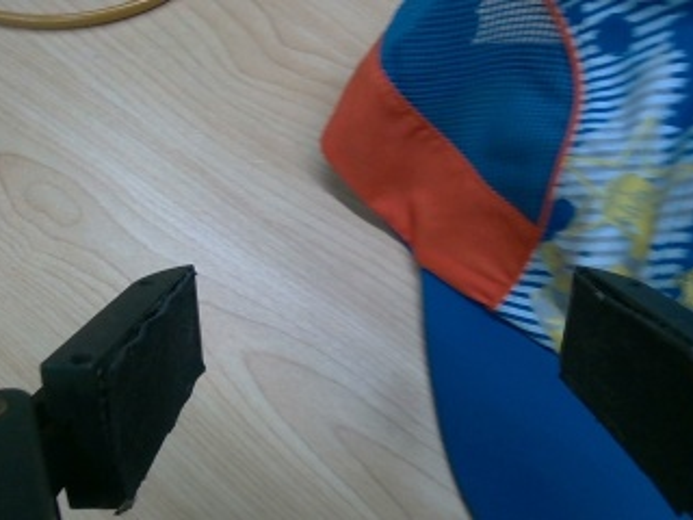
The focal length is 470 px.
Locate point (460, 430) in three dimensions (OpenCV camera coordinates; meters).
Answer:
(0.037, 0.055, 0.153)

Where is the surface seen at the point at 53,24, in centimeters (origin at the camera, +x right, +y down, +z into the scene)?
(-12.9, -10.3, 20.3)

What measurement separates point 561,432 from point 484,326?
0.127 feet

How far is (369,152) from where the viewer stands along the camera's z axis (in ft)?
0.557

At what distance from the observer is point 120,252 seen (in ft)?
0.558

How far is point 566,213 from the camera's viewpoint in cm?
13.8

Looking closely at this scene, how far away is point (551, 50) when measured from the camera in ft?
0.480

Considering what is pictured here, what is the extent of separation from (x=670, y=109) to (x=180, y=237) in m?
0.160

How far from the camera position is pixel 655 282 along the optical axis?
0.125 metres

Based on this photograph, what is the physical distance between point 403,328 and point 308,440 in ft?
0.167

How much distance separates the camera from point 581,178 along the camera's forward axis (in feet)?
0.446

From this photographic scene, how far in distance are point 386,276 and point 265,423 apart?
67mm

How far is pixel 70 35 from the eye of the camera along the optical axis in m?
0.204

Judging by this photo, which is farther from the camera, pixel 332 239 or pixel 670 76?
pixel 332 239

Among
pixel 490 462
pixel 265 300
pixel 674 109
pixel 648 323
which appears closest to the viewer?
pixel 648 323

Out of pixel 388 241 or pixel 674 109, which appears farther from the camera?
pixel 388 241

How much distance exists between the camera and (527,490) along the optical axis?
0.469 ft

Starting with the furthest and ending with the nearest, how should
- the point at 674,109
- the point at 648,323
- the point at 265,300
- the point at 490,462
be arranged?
the point at 265,300 > the point at 490,462 > the point at 674,109 > the point at 648,323

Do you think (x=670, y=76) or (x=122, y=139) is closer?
(x=670, y=76)

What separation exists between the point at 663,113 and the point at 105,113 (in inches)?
7.76

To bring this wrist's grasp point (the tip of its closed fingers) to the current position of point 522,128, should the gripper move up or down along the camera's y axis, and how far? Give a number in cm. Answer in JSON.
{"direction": "up", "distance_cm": 4.8}

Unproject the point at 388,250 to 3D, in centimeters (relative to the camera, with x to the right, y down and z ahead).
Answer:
(1.6, -0.4, 18.2)

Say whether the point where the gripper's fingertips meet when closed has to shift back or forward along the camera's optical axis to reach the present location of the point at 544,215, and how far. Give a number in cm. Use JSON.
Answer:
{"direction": "forward", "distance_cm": 3.1}

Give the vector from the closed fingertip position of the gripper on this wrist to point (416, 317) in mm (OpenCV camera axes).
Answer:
(18, 15, 60)

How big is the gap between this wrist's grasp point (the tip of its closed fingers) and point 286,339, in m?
0.063

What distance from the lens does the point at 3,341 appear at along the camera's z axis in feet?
0.506
